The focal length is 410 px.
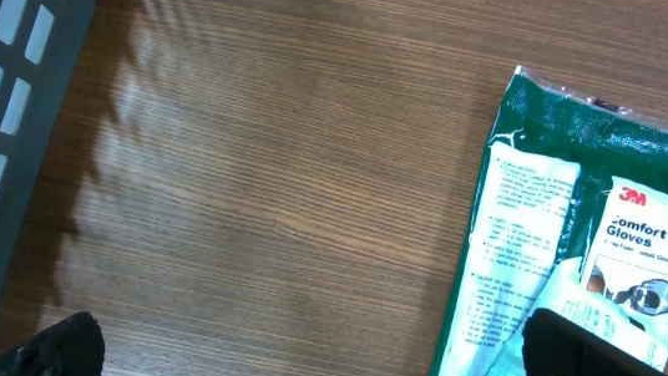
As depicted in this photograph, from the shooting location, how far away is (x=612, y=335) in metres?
0.219

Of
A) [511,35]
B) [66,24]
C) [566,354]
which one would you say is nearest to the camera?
[566,354]

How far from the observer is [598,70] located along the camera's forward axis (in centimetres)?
26.1

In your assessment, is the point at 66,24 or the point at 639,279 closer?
the point at 66,24

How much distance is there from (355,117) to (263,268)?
0.346 feet

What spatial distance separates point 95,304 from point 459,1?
0.943 feet

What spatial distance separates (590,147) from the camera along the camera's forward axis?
0.246 m

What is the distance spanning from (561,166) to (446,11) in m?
0.117

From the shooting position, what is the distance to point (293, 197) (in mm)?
240

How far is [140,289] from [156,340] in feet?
0.101

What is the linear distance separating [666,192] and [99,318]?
13.41 inches

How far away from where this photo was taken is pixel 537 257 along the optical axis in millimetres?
233

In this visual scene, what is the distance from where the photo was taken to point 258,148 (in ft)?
0.791

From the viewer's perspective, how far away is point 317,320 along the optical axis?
0.235 m

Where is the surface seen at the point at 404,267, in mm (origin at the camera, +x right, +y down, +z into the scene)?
(41, 47, 241)

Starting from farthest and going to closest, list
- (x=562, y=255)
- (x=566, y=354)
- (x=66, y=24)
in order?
(x=562, y=255), (x=66, y=24), (x=566, y=354)

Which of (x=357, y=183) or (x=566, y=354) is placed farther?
(x=357, y=183)

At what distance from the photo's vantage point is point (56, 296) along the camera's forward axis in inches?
8.86

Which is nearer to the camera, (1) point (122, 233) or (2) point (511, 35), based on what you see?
(1) point (122, 233)

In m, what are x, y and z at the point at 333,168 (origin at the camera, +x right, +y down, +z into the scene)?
(-0.001, -0.011, 0.243)

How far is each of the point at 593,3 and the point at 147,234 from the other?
0.314 meters

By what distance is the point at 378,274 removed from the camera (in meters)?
0.240

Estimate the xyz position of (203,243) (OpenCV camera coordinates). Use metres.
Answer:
(-0.077, 0.033, 0.234)
